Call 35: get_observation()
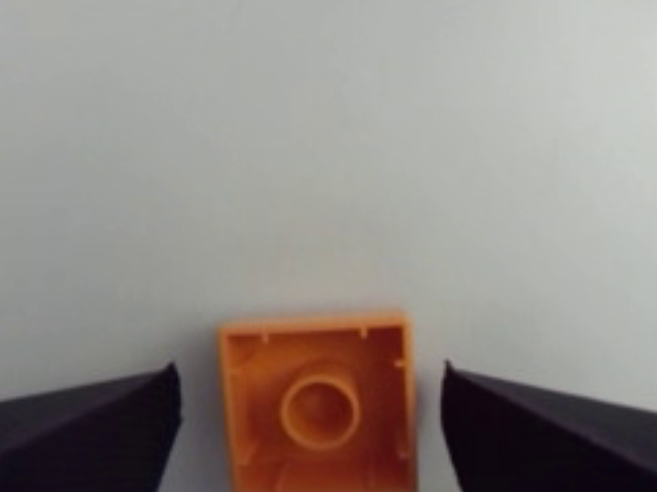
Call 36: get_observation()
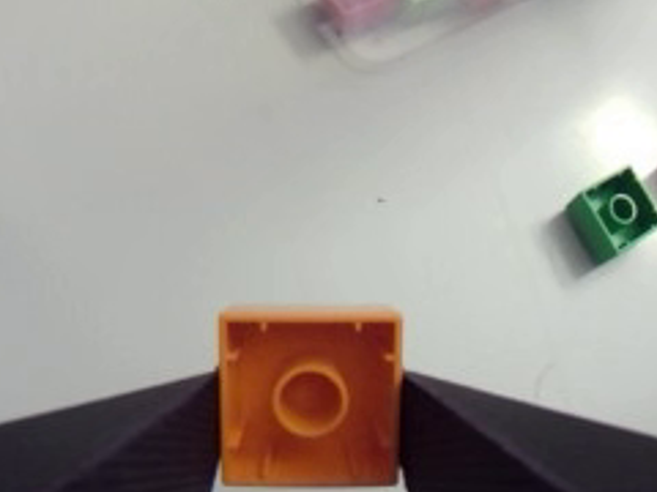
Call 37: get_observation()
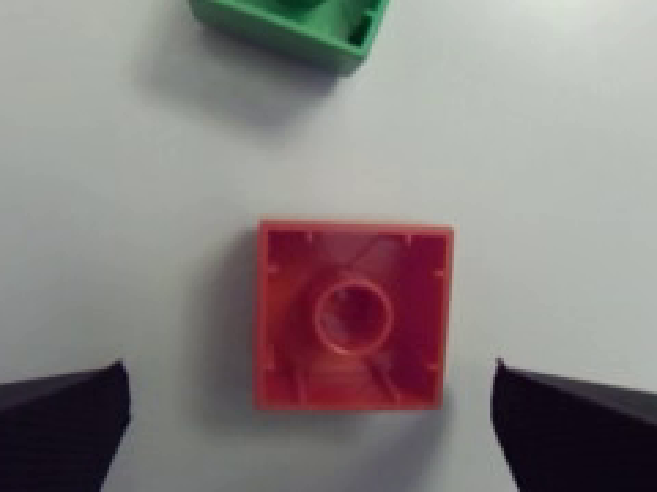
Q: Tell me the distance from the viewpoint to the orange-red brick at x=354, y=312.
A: 105 mm
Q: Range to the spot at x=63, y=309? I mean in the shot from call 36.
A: 250 mm
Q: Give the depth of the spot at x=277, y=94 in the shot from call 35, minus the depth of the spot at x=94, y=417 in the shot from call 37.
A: 22 mm
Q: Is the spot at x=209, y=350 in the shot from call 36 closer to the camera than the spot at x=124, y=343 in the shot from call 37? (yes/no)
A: No
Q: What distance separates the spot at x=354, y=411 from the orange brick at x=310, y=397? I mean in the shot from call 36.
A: 8 mm
